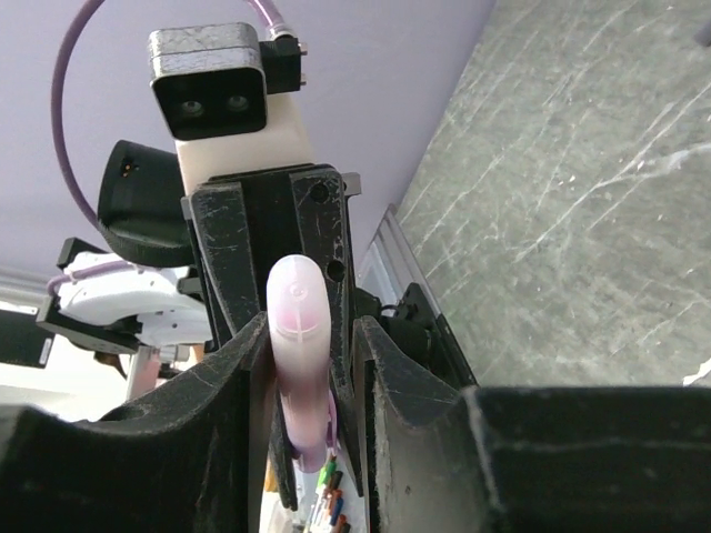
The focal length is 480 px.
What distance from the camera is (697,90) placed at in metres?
0.340

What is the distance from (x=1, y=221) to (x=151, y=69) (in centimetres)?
68.5

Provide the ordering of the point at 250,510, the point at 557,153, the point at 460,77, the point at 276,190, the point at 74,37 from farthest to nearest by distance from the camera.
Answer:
the point at 460,77
the point at 557,153
the point at 74,37
the point at 276,190
the point at 250,510

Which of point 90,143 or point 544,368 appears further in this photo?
point 90,143

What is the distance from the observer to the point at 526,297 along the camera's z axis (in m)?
0.456

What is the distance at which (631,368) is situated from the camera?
339 millimetres

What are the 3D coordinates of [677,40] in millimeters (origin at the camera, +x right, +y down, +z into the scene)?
(239, -168, 364)

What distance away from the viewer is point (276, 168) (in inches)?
8.35

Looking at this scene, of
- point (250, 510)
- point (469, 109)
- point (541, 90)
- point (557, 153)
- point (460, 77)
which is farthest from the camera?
point (460, 77)

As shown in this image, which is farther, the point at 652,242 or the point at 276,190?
the point at 652,242

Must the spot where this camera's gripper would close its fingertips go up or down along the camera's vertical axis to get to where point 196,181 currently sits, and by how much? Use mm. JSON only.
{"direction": "up", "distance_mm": 55}

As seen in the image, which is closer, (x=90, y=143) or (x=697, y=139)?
(x=697, y=139)

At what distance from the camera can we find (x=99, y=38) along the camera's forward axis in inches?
23.01

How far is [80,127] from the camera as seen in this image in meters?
0.640

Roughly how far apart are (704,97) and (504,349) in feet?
0.832

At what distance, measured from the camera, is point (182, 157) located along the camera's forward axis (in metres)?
0.206

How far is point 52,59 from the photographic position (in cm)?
58.0

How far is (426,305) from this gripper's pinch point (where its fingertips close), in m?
0.474

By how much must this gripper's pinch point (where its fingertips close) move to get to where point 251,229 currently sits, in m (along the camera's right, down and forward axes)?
(-0.031, -0.033, 0.046)

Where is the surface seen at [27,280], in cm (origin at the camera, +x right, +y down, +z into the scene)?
(-52.0, 2.2, 73.6)

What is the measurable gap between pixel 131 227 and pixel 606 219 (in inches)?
13.72

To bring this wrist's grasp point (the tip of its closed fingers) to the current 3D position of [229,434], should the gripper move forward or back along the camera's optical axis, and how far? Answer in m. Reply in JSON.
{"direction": "back", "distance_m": 0.070}

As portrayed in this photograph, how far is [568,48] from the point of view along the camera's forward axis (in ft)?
1.567

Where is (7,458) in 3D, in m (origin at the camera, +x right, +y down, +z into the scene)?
(-0.025, 0.013, 0.033)

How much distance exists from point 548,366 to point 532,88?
29.5cm

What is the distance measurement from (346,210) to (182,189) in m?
0.117

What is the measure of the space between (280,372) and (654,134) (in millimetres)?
362
